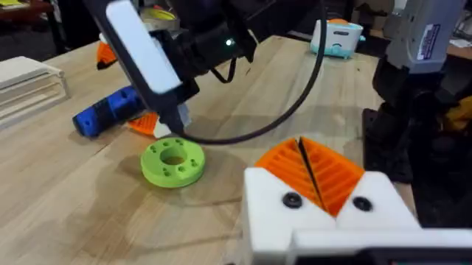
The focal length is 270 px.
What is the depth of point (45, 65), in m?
0.472
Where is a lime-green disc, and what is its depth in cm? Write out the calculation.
Position in the image: (172, 157)
Opposite edges: (141, 162), (204, 162)
Apparent size = 204 - 141 = 63 px
Physical size ~ 8.4 cm
Depth = focal length * physical size / apparent size = 270 * 8.4 / 63 = 36.0 cm
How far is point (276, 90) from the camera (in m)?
0.605
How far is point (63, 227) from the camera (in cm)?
29.4
